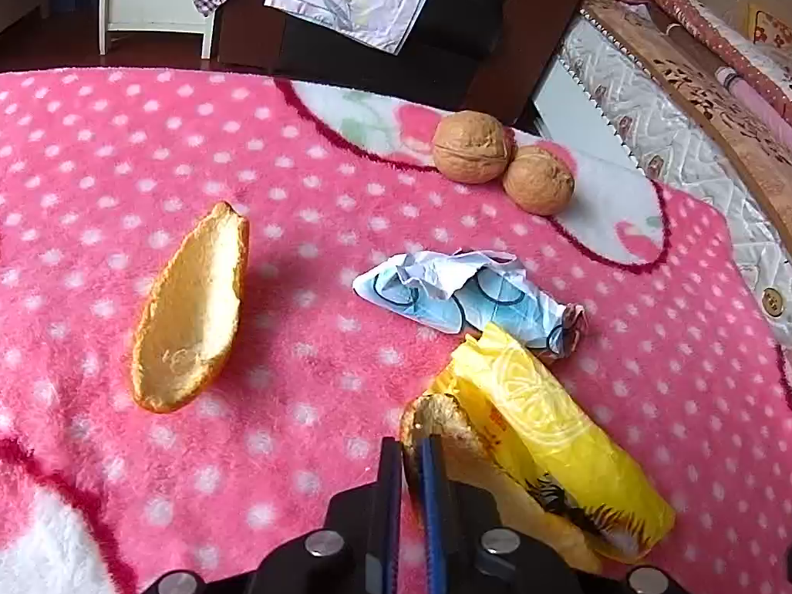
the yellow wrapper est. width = 2.9 cm
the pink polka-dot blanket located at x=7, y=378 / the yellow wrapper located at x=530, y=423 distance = 16.2 cm
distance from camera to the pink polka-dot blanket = 10.6 cm
